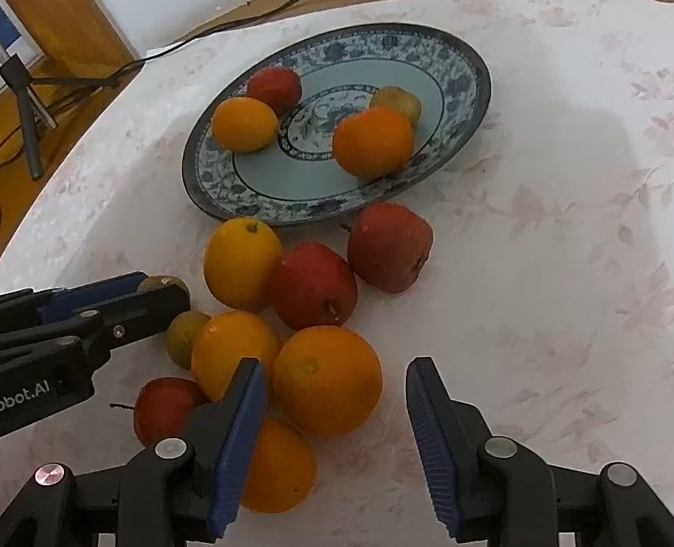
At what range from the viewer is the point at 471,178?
17.9 centimetres

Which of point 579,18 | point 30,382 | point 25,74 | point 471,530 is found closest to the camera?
point 471,530

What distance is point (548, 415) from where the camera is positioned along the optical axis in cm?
11.8

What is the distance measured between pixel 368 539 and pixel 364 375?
5.6 centimetres

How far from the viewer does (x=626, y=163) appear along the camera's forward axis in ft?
0.50

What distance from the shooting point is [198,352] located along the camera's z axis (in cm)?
14.2

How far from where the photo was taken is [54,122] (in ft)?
1.37

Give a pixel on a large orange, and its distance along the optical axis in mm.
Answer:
[326,380], 121 mm

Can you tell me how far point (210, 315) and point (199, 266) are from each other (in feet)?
0.11

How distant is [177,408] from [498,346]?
115 mm

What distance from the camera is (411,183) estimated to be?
0.537 feet

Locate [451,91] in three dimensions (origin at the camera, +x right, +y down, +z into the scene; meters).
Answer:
(0.061, -0.097, 0.204)

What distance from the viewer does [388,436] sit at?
133mm

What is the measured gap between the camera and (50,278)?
0.814ft

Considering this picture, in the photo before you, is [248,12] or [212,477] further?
[248,12]

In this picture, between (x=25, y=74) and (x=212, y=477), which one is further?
(x=25, y=74)

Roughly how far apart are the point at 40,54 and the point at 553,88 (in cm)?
58.3

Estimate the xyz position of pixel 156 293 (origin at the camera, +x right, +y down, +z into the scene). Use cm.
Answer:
(-7.3, 0.9, 15.9)

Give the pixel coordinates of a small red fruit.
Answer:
(165, 407)
